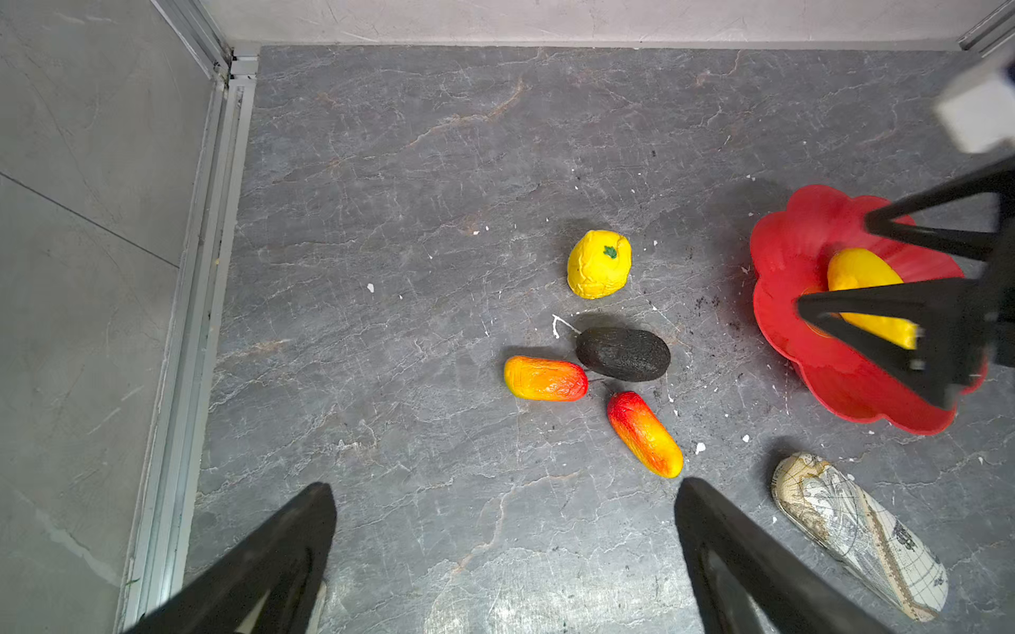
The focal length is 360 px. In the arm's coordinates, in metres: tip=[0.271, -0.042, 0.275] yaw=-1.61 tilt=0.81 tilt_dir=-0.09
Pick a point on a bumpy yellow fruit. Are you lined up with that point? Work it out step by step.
Bumpy yellow fruit: at (600, 254)
Spot straight below the gripper: (487, 457)
Offset right in the image ≈ 0.106 m
Offset up in the image ≈ 0.174 m
Image right, in the arm's axes = (cos(yaw), sin(yaw)) = (cos(-1.61), sin(-1.61)) = (-0.039, -0.999)
Image up, in the arm's axes = (-sin(yaw), cos(yaw)) = (0.999, -0.039)
Move = offset right * image right + offset up * image up = 0.106 * (-0.039, -0.999) + 0.174 * (0.999, -0.039) = (0.170, -0.113) m
Goal = tip + move = (0.271, -0.042) + (0.170, -0.113) = (0.441, -0.155) m
Length of the move = sqrt(0.170^2 + (-0.113)^2) = 0.204 m
Lined up (within 0.02 m)? 0.204 >= 0.02, so no
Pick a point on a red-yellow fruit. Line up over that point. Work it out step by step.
Red-yellow fruit: at (636, 423)
Spot straight below the gripper: (487, 457)
Offset right in the image ≈ 0.139 m
Offset up in the image ≈ 0.027 m
Image right, in the arm's axes = (cos(yaw), sin(yaw)) = (cos(-1.61), sin(-1.61)) = (-0.039, -0.999)
Image up, in the arm's axes = (-sin(yaw), cos(yaw)) = (0.999, -0.039)
Move = offset right * image right + offset up * image up = 0.139 * (-0.039, -0.999) + 0.027 * (0.999, -0.039) = (0.022, -0.140) m
Goal = tip + move = (0.271, -0.042) + (0.022, -0.140) = (0.293, -0.182) m
Length of the move = sqrt(0.022^2 + (-0.140)^2) = 0.142 m
Lined up before the move (within 0.02 m)? 0.142 >= 0.02, so no
